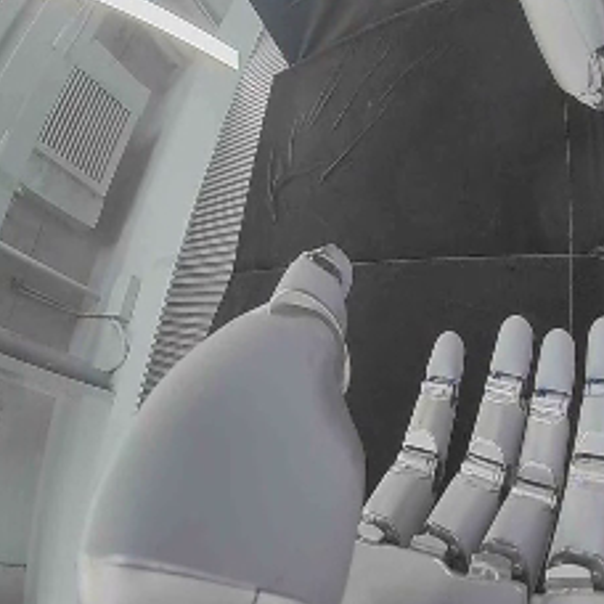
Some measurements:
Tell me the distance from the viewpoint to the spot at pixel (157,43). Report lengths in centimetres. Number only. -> 215.3
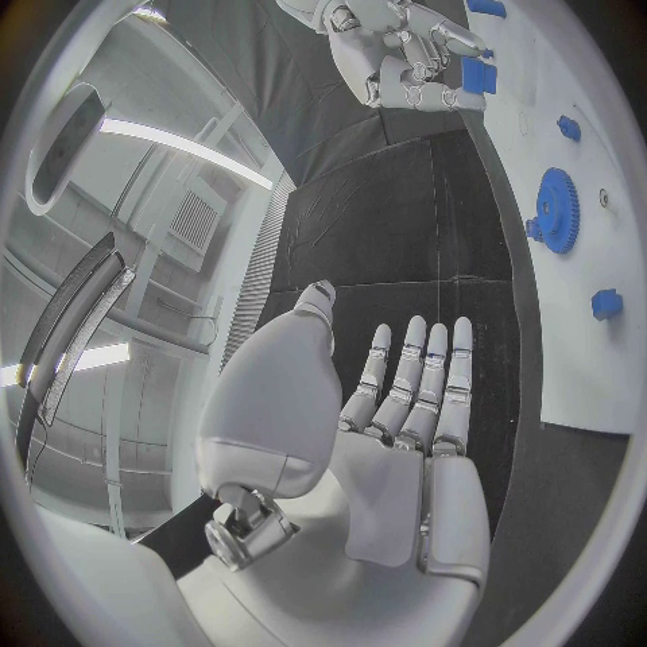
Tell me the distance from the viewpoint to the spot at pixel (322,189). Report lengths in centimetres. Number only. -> 117.6
